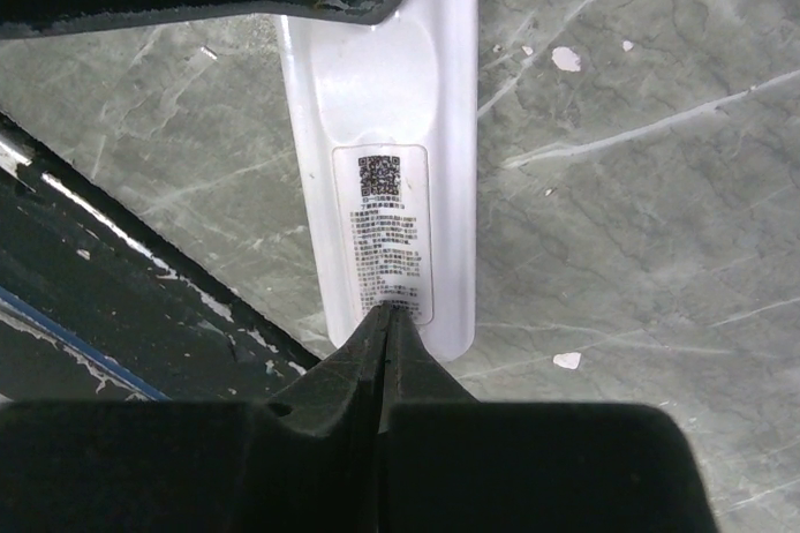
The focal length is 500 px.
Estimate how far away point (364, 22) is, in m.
0.110
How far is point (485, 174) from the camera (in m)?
0.150
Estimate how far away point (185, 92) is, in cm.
14.5
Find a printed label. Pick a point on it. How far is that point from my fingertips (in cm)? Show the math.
Where the fingertips would meet: at (389, 316), depth ≈ 14.9 cm
Printed label: at (383, 227), depth ≈ 13.6 cm
Ahead = object depth − fingertip depth = 13.6 − 14.9 = -1.3 cm
Right of the fingertips ≈ -0.1 cm
Down from the fingertips ≈ -2.6 cm
Straight-line distance = √(ahead² + right² + down²) = √((-1.3)² + (-0.1)² + (-2.6)²) = 2.9 cm
